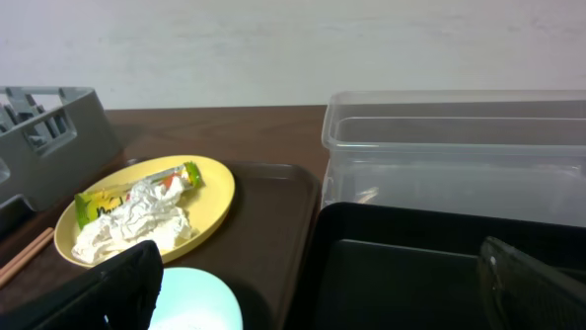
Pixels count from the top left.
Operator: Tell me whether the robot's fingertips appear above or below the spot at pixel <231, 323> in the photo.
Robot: The robot's fingertips appear above the spot at pixel <231, 323> in the photo.
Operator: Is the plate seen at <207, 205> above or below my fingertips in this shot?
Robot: The plate seen at <207, 205> appears above the fingertips in the shot.
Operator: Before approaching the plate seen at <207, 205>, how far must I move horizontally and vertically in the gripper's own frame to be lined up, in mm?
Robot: To center the plate seen at <207, 205> on the tool axis, the gripper moves 124 mm left and 140 mm down.
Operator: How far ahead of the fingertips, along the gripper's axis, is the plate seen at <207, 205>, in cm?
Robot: Around 23.9 cm forward.
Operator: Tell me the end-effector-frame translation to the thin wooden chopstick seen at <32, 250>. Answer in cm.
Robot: It's 28.6 cm left, 15.5 cm down and 17.7 cm forward.
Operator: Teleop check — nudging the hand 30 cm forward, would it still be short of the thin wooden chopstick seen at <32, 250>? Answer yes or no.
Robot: No.
